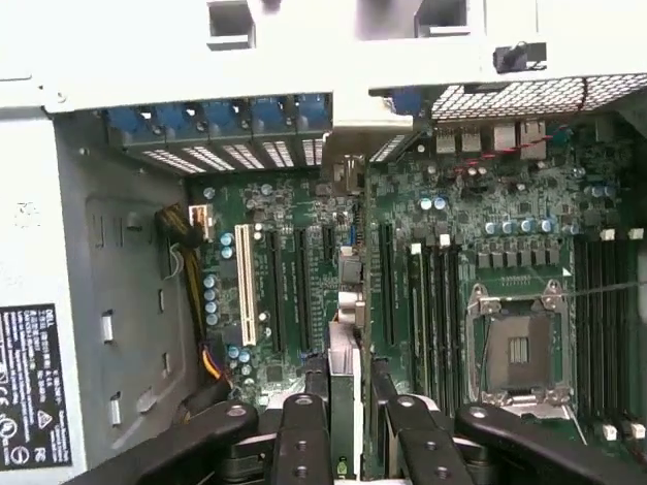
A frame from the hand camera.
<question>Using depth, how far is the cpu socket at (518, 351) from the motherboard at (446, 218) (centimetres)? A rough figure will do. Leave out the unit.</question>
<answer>11</answer>
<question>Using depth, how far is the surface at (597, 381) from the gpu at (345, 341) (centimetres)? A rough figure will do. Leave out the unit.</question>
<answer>26</answer>
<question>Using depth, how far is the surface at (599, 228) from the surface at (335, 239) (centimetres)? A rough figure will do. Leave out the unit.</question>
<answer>20</answer>
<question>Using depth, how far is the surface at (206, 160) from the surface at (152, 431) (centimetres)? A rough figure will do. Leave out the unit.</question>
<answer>15</answer>
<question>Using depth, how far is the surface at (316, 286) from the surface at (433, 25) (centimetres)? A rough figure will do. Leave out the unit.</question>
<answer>21</answer>
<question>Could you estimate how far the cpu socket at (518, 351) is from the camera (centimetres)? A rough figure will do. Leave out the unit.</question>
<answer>30</answer>
